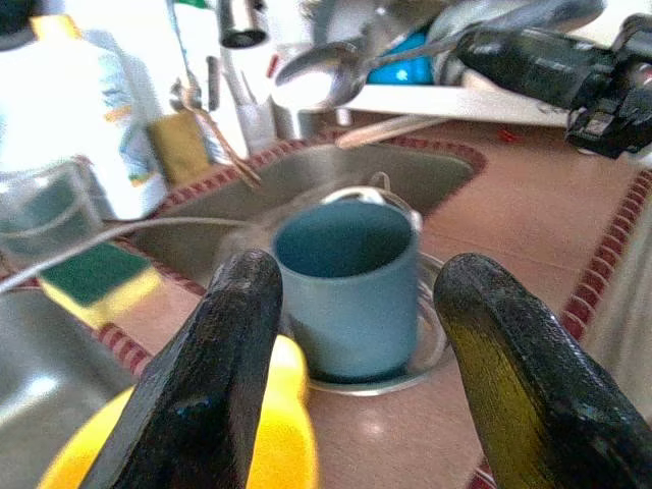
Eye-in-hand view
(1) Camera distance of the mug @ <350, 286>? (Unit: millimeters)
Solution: 198
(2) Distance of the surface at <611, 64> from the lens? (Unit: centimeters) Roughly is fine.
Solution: 20
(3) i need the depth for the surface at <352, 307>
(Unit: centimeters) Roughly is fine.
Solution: 20
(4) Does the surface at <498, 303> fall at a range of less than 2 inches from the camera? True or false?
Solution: false
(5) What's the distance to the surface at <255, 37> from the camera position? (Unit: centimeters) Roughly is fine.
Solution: 43
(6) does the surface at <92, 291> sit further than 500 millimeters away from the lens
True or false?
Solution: false
